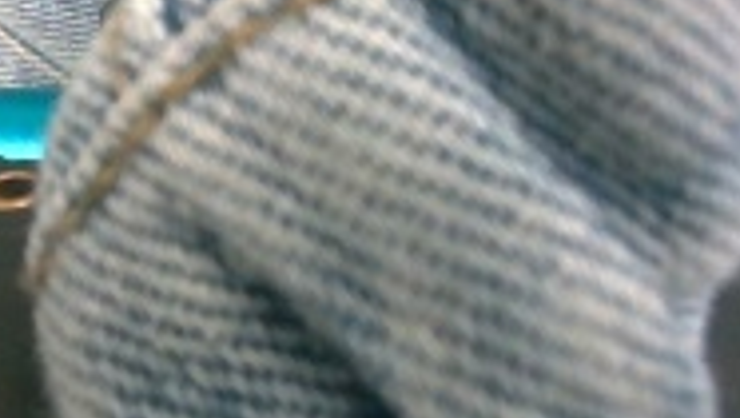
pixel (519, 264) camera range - 0.055 m
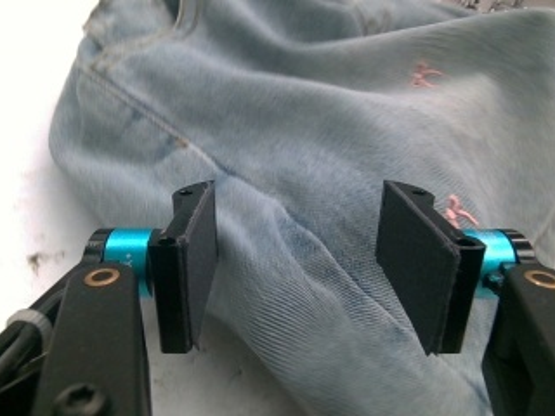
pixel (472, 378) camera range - 0.108 m
